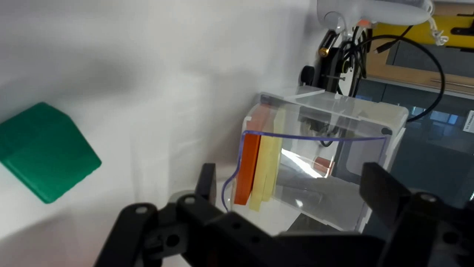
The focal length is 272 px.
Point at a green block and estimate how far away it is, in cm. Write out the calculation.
Pixel: (48, 156)
Opposite edges: (16, 115), (71, 188)
Apparent size = sqrt((71 - 16)**2 + (188 - 115)**2) = 91 px
Actual size ~ 4.2 cm
Distance from the camera = focal length * actual size / apparent size = 272 * 4.2 / 91 = 12.6 cm
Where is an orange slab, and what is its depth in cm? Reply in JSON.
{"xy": [248, 166], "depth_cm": 23.5}
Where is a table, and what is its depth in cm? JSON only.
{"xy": [156, 74], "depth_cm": 18.4}
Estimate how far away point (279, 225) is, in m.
0.535
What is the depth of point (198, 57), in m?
0.211
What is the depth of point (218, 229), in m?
0.089
